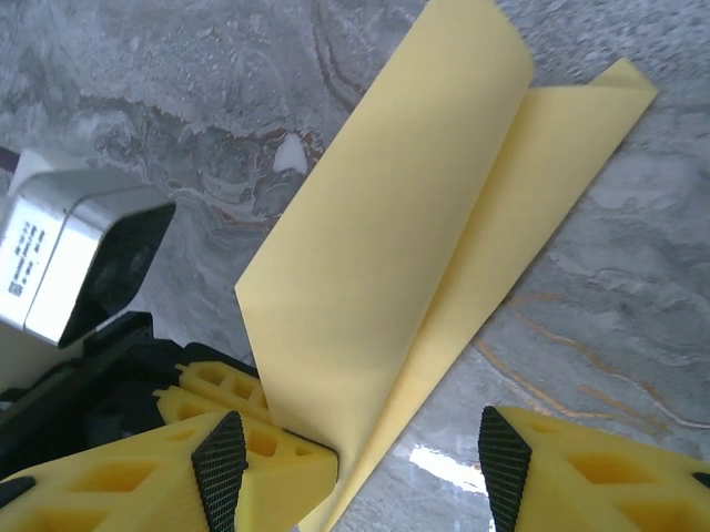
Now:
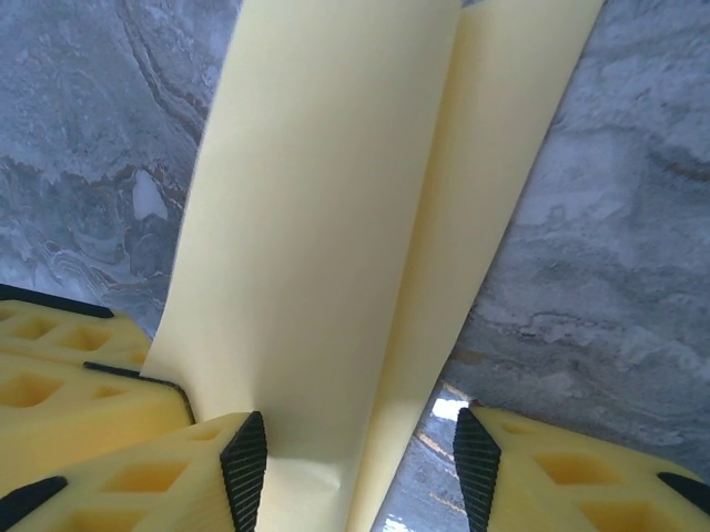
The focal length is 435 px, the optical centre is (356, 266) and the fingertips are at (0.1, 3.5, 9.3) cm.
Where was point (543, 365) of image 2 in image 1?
[599, 305]
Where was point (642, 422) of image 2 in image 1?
[664, 349]
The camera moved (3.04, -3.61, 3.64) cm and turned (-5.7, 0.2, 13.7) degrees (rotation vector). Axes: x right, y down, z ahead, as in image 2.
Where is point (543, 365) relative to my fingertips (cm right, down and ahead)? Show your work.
In image 1: (599, 305)
Lens distortion: small
With the camera's turn undone = (599, 305) rotated by (5.7, -0.2, -13.7) degrees = (595, 204)
Shift in y = 204 - 365 = -161 px
Pixels from centre = 204 - 266 = -62 px
Depth = (focal length * move down - pixels from centre * move ahead) / shift = (435 * (-3.61) - (-62) * 3.64) / (-161) = (-1570.35 - (-225.68)) / (-161) = -1344.67 / (-161) = 8.4 cm
Right of the camera = (x - centre x) * depth / focal length = (543 - 356) * 8.4 / 435 = 3.6 cm
Down from the camera = (y - centre y) * depth / focal length = (365 - 266) * 8.4 / 435 = 1.9 cm
Offset = (right, down, depth) - fingertips = (3.6, 1.9, 8.4) - (0.1, 3.5, 9.3) = (3.5, -1.6, -0.9) cm
Between the fingers? no
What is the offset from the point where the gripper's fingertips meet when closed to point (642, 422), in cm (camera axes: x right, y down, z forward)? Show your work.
In image 1: (664, 349)
Lens distortion: small
With the camera's turn undone = (664, 349) rotated by (5.7, -0.2, -13.7) degrees = (666, 231)
Shift in y = 231 - 422 = -191 px
Pixels from centre = 231 - 266 = -35 px
Depth = (focal length * move down - pixels from centre * move ahead) / shift = (435 * (-3.61) - (-35) * 3.64) / (-191) = (-1570.35 - (-127.4)) / (-191) = -1442.95 / (-191) = 7.6 cm
Right of the camera = (x - centre x) * depth / focal length = (642 - 356) * 7.6 / 435 = 5.0 cm
Down from the camera = (y - centre y) * depth / focal length = (422 - 266) * 7.6 / 435 = 2.7 cm
Offset = (right, down, depth) - fingertips = (5.0, 2.7, 7.6) - (0.1, 3.5, 9.3) = (4.9, -0.8, -1.7) cm
Between the fingers? maybe
